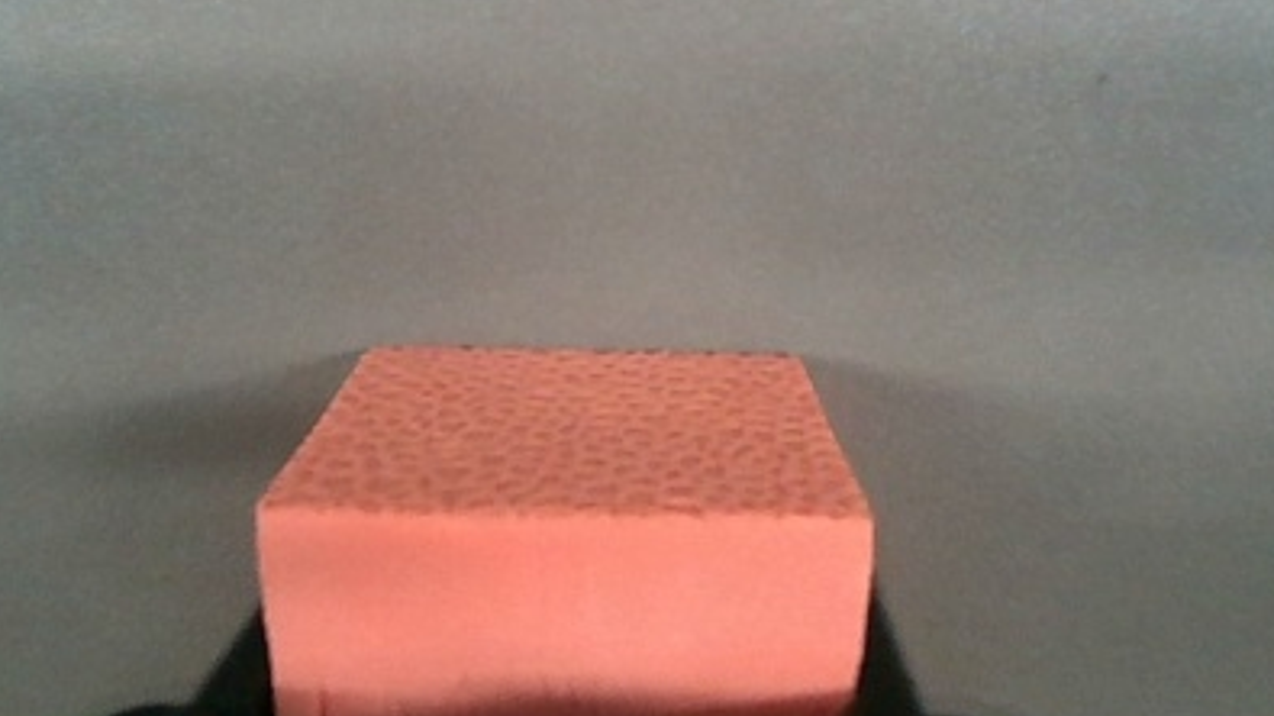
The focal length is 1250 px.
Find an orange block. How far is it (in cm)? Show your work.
Pixel: (566, 578)
Edge pixels: (272, 653), (859, 653)
Size in pixels = 859 - 272 = 587 px
Physical size: about 5.8 cm
Depth = focal length * physical size / size in pixels = 1250 * 5.8 / 587 = 12.4 cm
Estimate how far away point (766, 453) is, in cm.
13.8
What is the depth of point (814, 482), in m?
0.13
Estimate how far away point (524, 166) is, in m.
0.17
